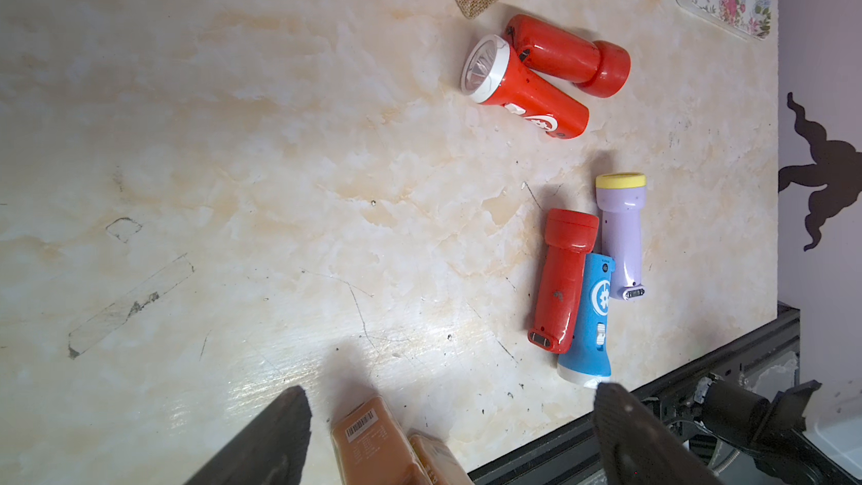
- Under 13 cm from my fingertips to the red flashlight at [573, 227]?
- no
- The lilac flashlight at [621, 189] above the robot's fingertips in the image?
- yes
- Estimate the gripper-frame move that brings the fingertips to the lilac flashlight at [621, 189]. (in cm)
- right by 16.7 cm; down by 4.3 cm; forward by 24.6 cm
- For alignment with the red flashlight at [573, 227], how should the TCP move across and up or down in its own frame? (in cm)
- right by 10.9 cm; down by 5.8 cm
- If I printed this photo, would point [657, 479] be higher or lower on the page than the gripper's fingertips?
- lower
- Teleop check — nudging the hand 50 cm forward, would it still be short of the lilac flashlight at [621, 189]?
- no
